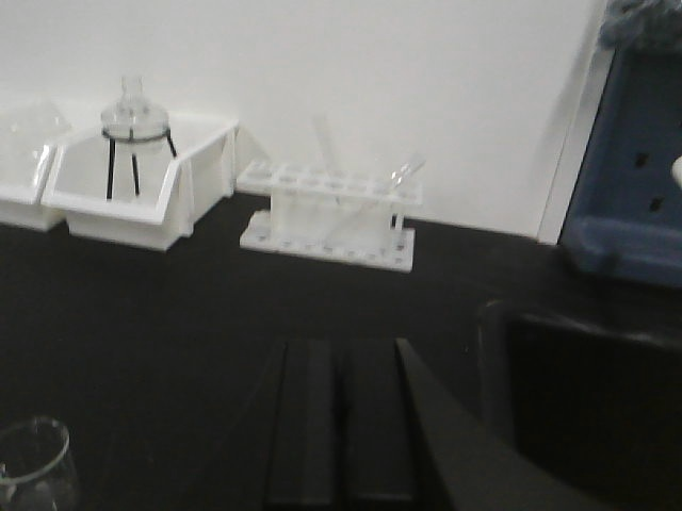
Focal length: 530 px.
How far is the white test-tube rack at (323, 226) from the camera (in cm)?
65.1
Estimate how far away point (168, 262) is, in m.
0.621
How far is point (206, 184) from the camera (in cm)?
71.2
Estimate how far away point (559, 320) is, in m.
0.580
